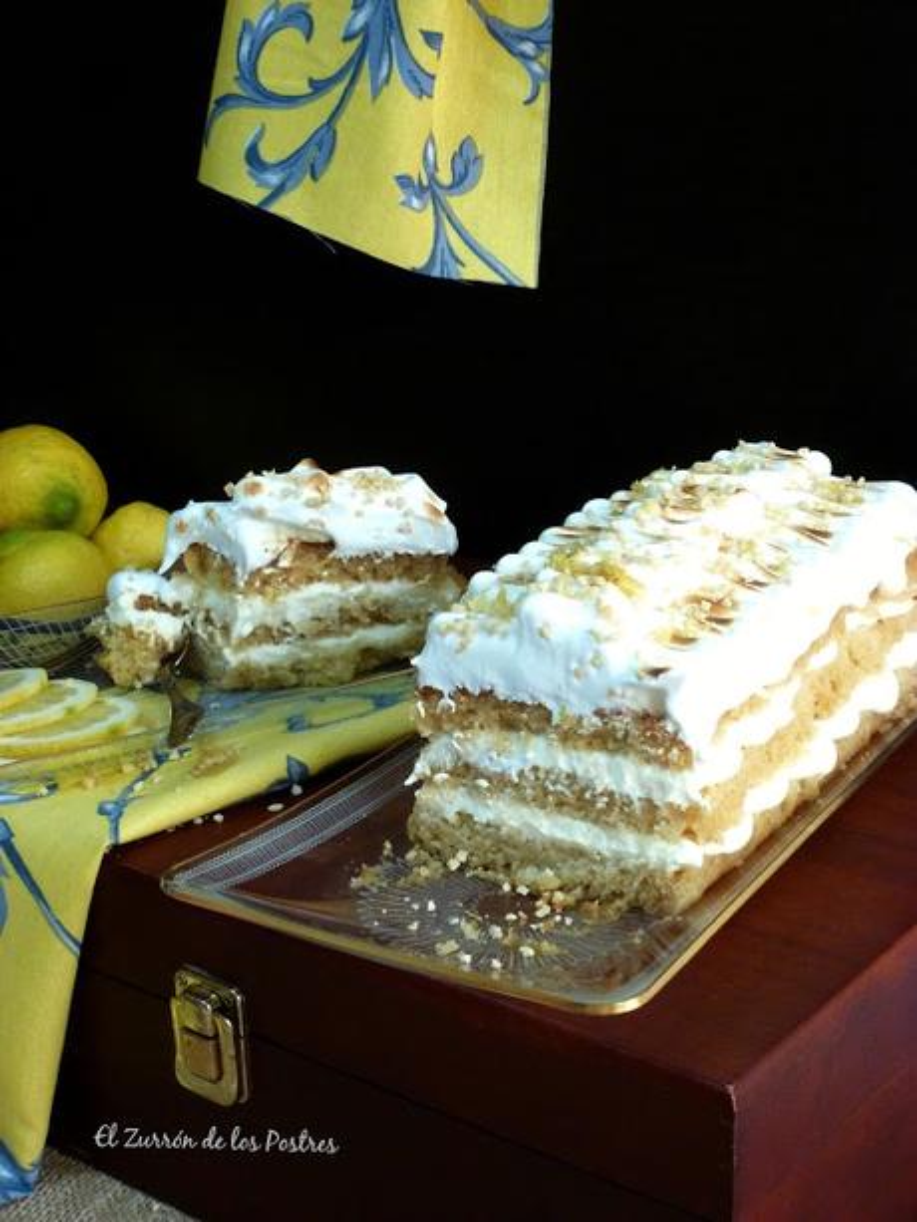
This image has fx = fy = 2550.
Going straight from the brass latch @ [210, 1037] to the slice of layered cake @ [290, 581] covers 0.237 m.
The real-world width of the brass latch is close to 0.025 m.
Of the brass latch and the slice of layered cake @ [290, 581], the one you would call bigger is the slice of layered cake.
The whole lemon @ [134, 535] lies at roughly 1.259 m from the camera.
